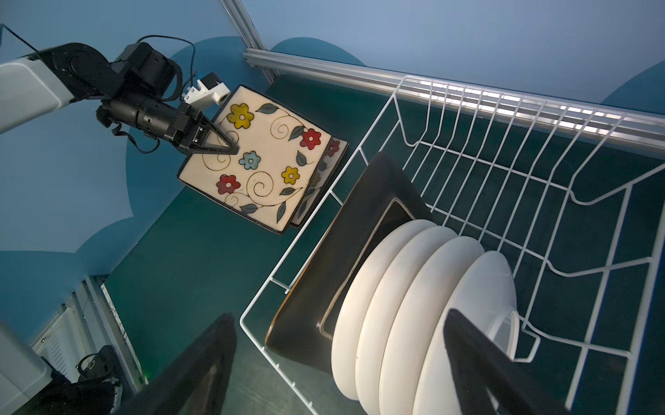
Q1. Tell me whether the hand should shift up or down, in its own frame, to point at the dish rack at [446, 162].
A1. down

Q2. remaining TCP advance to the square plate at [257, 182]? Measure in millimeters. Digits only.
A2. 330

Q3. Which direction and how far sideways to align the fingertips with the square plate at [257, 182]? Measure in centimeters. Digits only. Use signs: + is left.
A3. 13.8

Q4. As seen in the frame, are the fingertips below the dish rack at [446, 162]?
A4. yes

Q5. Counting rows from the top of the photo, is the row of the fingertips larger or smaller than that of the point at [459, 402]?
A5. smaller

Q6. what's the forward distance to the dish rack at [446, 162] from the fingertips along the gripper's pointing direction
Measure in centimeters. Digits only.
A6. 33.9

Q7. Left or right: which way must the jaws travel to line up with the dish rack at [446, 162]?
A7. right

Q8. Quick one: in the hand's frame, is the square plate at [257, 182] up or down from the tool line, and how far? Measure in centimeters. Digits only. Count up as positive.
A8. -9.4

